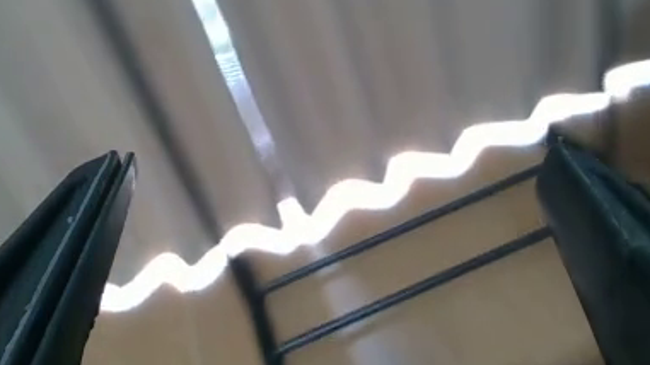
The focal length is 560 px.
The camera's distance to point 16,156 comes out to 105.9 cm.
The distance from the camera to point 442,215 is 122.2 cm.
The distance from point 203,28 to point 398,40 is 39.6 cm.
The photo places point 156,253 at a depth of 126.9 cm.
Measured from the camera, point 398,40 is 115.7 cm away.
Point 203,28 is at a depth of 101.1 cm.
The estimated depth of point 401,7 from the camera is 111.6 cm.
